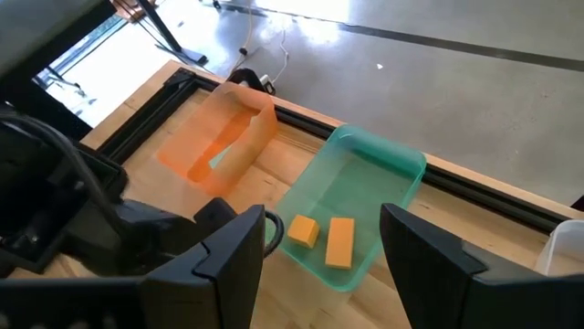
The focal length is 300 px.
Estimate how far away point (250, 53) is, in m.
2.394
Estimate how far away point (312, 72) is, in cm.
205.4
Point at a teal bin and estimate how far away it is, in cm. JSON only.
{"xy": [363, 172], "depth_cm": 43.2}
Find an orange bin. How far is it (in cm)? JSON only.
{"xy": [217, 122], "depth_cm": 56.7}
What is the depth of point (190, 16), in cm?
309.4
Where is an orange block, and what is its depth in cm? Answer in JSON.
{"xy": [341, 229], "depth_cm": 38.2}
